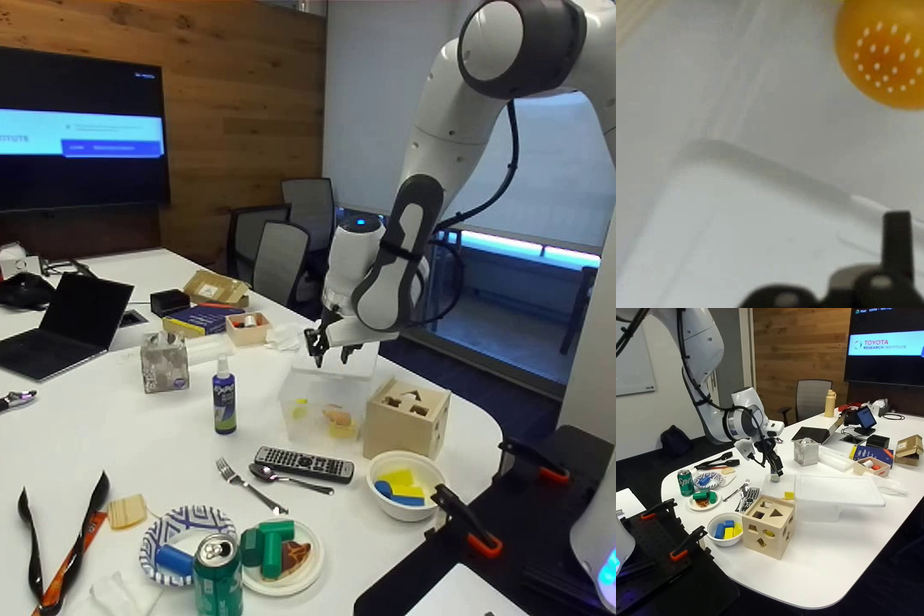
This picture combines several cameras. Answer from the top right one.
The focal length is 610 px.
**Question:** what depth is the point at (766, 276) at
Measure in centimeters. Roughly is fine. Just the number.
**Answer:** 28

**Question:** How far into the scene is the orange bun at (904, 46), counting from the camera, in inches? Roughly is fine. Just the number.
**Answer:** 11

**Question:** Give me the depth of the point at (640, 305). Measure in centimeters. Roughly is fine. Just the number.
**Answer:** 30

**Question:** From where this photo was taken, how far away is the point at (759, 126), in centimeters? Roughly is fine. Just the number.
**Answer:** 39

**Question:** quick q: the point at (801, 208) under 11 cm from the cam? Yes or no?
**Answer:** No

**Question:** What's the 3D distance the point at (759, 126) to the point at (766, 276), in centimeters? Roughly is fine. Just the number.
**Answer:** 13

